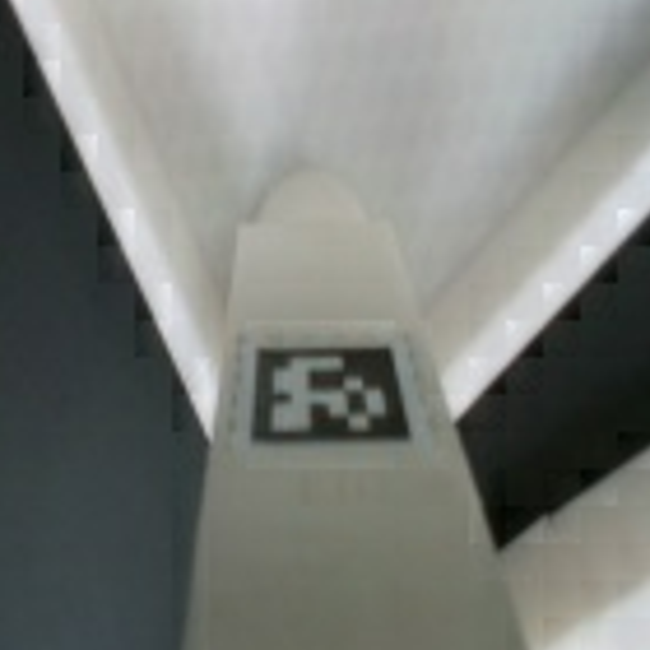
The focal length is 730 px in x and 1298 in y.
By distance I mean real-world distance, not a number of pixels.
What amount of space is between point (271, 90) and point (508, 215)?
59mm

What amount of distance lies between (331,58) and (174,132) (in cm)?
3.8

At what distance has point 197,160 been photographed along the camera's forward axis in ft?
0.573

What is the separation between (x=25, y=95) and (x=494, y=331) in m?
0.112

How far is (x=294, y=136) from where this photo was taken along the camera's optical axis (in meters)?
0.175

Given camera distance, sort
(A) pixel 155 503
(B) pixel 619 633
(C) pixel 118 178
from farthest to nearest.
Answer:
(A) pixel 155 503 > (B) pixel 619 633 > (C) pixel 118 178

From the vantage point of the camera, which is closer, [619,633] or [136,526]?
[619,633]

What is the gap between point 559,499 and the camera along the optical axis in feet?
0.641

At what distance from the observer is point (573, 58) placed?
17.5 centimetres

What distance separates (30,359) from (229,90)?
0.064 meters

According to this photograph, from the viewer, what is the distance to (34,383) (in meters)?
0.184

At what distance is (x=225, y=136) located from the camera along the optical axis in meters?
0.174

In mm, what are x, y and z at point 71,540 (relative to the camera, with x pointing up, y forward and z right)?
(-32, 192, -68)

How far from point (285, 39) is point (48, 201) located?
6.2 cm

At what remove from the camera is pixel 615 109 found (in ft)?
0.577

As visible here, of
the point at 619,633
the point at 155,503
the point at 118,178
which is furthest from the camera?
the point at 155,503

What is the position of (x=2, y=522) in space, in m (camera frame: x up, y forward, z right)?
(-0.029, 0.190, -0.086)

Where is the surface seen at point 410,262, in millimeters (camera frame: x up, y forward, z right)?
(9, 181, 21)

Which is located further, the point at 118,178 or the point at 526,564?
the point at 526,564

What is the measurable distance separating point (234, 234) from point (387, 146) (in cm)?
3.9

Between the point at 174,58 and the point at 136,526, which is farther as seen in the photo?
the point at 136,526

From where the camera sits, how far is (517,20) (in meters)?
0.173

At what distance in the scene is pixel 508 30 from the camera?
0.173m
